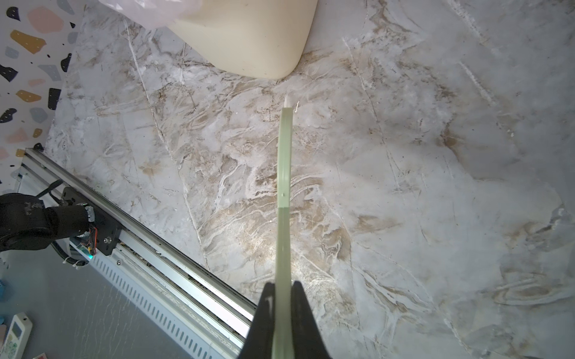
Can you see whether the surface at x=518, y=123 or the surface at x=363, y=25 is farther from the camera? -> I think the surface at x=363, y=25.
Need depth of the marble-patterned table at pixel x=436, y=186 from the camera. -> Roughly 266 millimeters from the viewpoint.
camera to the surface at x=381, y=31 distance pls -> Its depth is about 296 millimeters.
